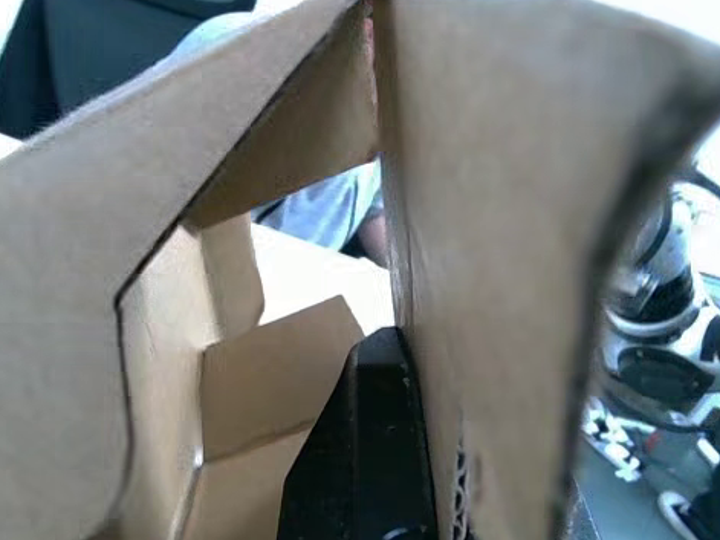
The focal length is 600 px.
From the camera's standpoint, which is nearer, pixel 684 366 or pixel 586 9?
pixel 586 9

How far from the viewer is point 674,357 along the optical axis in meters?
0.39

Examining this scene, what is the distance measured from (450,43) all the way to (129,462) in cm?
5.5

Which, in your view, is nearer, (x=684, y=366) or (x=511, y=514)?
(x=511, y=514)

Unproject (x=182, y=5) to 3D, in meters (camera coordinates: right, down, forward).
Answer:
(-0.261, -0.389, 0.900)

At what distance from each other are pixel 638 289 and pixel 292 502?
0.35m

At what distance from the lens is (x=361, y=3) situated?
2.63 inches

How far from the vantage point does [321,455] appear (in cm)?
6.6

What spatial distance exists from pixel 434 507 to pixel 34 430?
0.04 meters

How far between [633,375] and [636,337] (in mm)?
30

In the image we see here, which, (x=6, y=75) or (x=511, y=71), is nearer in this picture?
(x=511, y=71)

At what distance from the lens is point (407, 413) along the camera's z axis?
6.7cm

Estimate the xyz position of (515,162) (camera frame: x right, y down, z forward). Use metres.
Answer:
(0.013, -0.009, 0.050)

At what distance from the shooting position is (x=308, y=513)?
0.06 m

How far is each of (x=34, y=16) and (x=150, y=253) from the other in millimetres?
975

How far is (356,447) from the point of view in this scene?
0.06 meters

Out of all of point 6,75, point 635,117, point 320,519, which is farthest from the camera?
point 6,75

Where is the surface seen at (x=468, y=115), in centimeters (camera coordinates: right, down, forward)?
(1.0, -1.5, 5.8)

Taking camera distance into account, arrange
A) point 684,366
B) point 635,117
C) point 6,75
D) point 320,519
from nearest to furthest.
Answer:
point 635,117, point 320,519, point 684,366, point 6,75

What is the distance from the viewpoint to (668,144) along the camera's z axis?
0.114 feet

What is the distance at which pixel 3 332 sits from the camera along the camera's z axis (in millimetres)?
65

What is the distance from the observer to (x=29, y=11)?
33.71 inches

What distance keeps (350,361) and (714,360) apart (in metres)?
0.37
